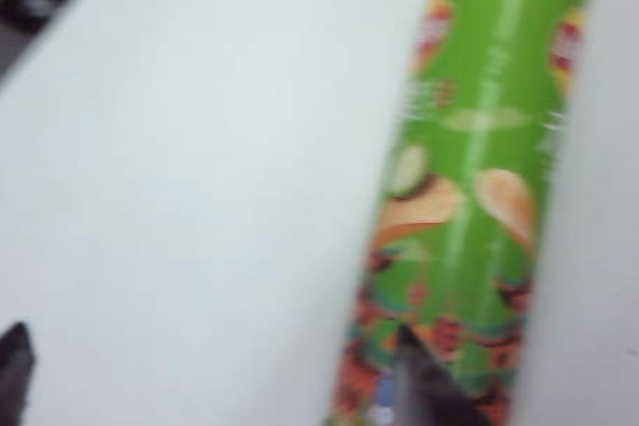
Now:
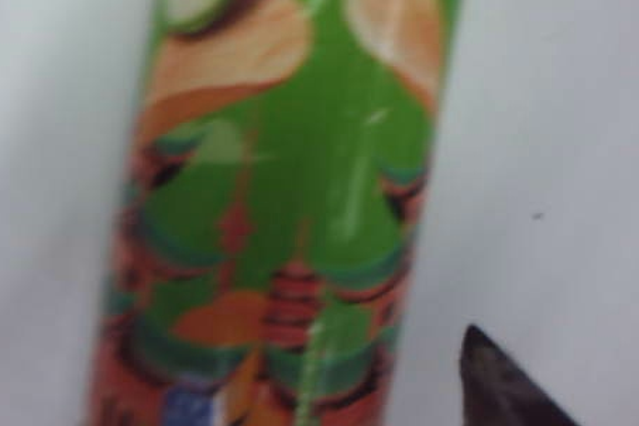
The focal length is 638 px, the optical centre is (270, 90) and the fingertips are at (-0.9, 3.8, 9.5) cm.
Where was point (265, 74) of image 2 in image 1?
[436, 217]
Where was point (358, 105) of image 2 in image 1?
[485, 239]
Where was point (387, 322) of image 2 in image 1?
[502, 365]
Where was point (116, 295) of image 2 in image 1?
[354, 329]
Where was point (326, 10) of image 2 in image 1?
[468, 190]
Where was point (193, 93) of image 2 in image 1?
[400, 226]
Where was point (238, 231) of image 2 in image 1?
[419, 296]
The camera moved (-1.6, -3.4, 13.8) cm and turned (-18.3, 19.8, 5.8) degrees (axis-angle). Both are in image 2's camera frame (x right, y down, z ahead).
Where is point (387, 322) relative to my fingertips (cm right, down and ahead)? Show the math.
In image 1: (502, 365)
Lens distortion: small
Corrected for the turn = (502, 365) rotated by (18.3, -19.8, -5.8) degrees = (276, 125)
Disparity in y = 125 − 322 = -197 px
Pixels from centre = 125 − 90 = 35 px
Depth = (focal length × move down − pixels from centre × move ahead) ÷ disparity = (638 × (-3.4) − 35 × 13.8) ÷ (-197) = (-2169.2 − 483) ÷ (-197) = -2652.2 ÷ (-197) = 13.5 cm
Right of the camera = (x − centre x) × depth ÷ focal length = (387 − 270) × 13.5 ÷ 638 = 2.5 cm
Down from the camera = (y − centre y) × depth ÷ focal length = (322 − 90) × 13.5 ÷ 638 = 4.9 cm
Offset = (right, down, depth) − fingertips = (2.5, 4.9, 13.5) − (-0.9, 3.8, 9.5) = (3.4, 1.1, 4.0) cm
Is that point where the fingertips would close? no
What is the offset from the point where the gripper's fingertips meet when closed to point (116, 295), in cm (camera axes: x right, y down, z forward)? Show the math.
In image 1: (354, 329)
Lens distortion: small
Corrected for the turn = (354, 329) rotated by (18.3, -19.8, -5.8) degrees = (144, 117)
Disparity in y = 117 − 295 = -178 px
Pixels from centre = 117 − 90 = 27 px
Depth = (focal length × move down − pixels from centre × move ahead) ÷ disparity = (638 × (-3.4) − 27 × 13.8) ÷ (-178) = (-2169.2 − 372.6) ÷ (-178) = -2541.8 ÷ (-178) = 14.3 cm
Right of the camera = (x − centre x) × depth ÷ focal length = (116 − 270) × 14.3 ÷ 638 = -3.5 cm
Down from the camera = (y − centre y) × depth ÷ focal length = (295 − 90) × 14.3 ÷ 638 = 4.6 cm
Offset = (right, down, depth) − fingertips = (-3.5, 4.6, 14.3) − (-0.9, 3.8, 9.5) = (-2.6, 0.8, 4.8) cm
Is that point where the fingertips would close? no
